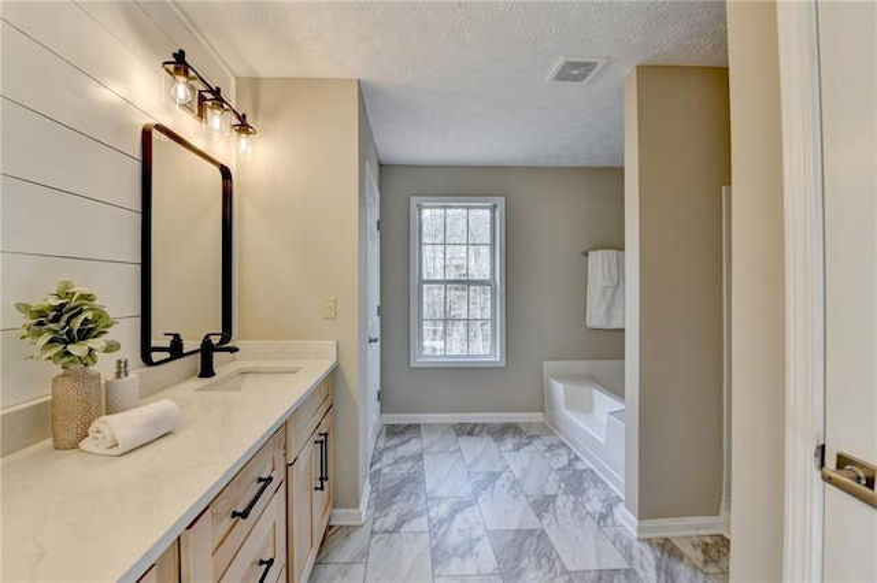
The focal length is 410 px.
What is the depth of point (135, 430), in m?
0.965
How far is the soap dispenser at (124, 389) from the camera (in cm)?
116.0
